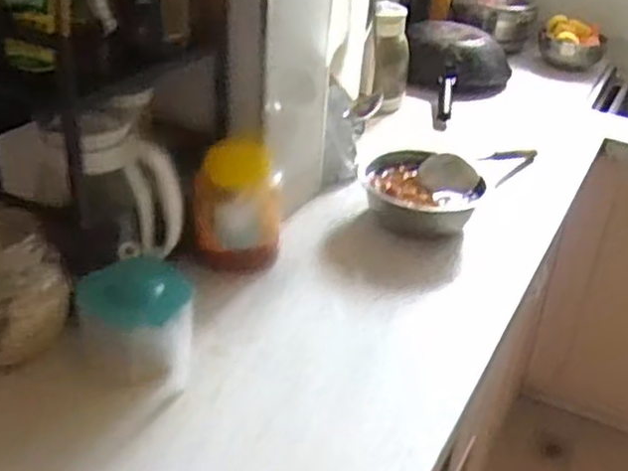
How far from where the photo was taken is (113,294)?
0.881 metres

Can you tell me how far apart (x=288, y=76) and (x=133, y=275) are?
1.464ft

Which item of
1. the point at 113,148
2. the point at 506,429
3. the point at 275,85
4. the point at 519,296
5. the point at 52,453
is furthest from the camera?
the point at 506,429

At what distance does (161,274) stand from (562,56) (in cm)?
140.2

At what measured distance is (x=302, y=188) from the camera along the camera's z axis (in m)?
1.245

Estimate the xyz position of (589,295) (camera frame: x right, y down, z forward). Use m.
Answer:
(0.676, 0.147, 1.795)

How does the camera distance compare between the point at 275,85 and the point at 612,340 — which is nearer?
the point at 275,85

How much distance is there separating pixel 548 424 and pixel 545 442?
0.137 feet

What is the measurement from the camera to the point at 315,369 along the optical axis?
892 mm

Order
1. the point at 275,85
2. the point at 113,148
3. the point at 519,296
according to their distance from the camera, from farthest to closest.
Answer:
1. the point at 275,85
2. the point at 519,296
3. the point at 113,148

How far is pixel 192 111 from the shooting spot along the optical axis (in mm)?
1055

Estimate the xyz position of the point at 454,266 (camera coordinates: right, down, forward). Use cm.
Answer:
(21.1, 4.7, 111.5)

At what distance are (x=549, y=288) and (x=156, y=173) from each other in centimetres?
121.0

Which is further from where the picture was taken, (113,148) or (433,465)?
(113,148)

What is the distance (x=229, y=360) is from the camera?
89.4cm

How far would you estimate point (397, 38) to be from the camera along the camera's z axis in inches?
60.79

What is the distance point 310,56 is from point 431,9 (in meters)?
0.898

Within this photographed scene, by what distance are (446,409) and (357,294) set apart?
24.4 cm

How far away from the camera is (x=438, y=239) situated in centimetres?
111.7

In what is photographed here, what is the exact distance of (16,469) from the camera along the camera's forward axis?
2.435 feet

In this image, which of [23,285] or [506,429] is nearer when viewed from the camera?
[23,285]

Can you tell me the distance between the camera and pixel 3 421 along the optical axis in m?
0.792

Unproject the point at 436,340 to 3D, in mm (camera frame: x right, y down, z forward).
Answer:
(158, 135, 953)
